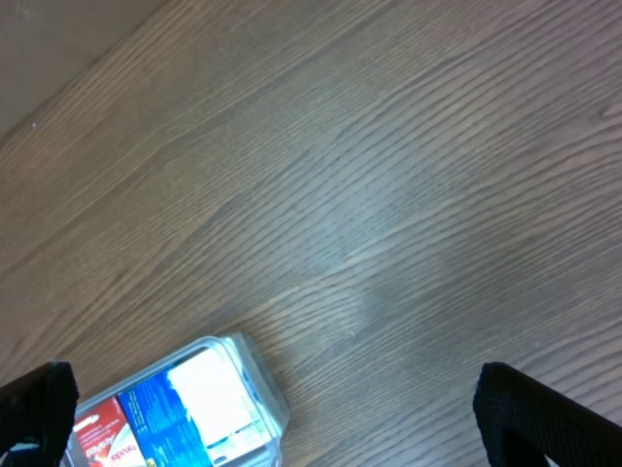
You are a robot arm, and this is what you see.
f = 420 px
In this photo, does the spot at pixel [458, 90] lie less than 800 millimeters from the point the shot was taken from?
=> Yes.
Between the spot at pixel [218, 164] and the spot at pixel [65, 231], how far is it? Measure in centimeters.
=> The distance is about 22.8 centimeters.
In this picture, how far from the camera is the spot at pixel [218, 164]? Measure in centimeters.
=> About 47.7 centimeters from the camera.
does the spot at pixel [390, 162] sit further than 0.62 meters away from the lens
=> No.
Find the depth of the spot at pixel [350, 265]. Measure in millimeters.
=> It's about 446 millimeters away.
